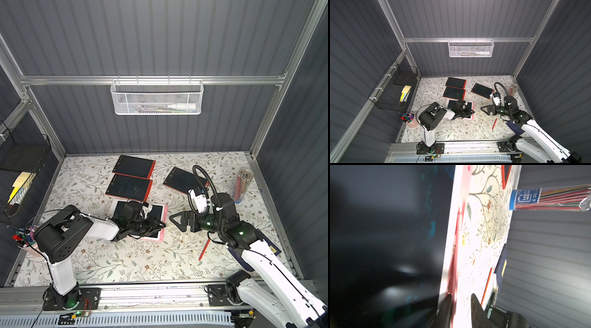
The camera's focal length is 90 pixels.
(1) from the fingertips, is the writing tablet near x=449, y=238 under 8 centimeters away
Solution: Yes
(2) What is the fingertip distance to the pink stylus near x=459, y=221? Use a full sentence.
Solution: Distance from the claw tips to the pink stylus near x=459, y=221 is estimated at 7.3 centimeters.
